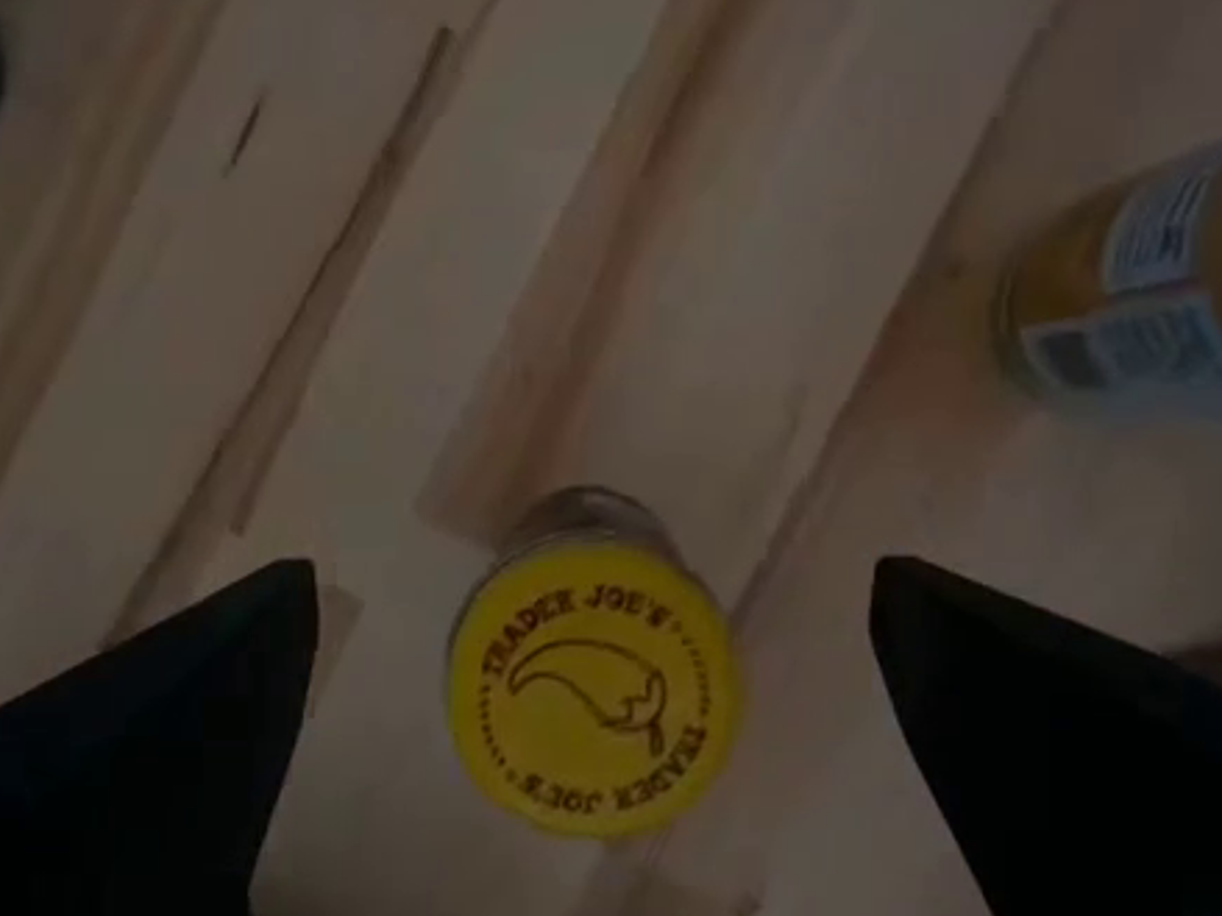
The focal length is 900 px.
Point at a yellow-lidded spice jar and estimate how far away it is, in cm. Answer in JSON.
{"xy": [1203, 296], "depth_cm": 15.8}
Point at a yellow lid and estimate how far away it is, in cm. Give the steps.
Location: (591, 680)
Edges: (594, 541), (594, 833)
Size in pixels = 833 - 541 = 292 px
Physical size ≈ 4.8 cm
Distance = focal length * physical size / size in pixels = 900 * 4.8 / 292 = 14.8 cm
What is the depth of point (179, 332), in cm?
26.2
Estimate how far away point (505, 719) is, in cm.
14.7
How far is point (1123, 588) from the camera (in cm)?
24.5
